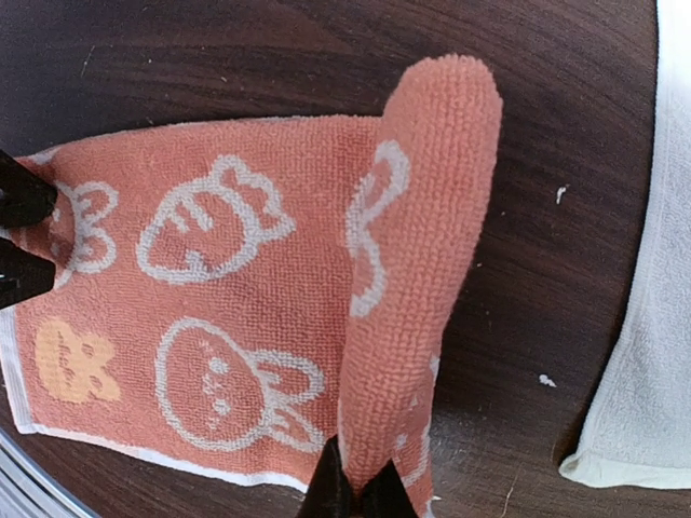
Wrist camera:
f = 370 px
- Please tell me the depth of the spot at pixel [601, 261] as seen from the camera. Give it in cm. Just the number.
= 11.4
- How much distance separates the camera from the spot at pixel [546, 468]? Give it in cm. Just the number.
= 11.8
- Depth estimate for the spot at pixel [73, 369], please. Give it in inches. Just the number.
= 4.8
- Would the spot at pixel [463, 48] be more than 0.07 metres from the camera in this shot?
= yep
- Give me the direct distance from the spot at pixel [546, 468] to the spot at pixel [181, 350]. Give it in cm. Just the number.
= 15.0
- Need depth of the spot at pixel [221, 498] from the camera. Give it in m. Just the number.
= 0.132
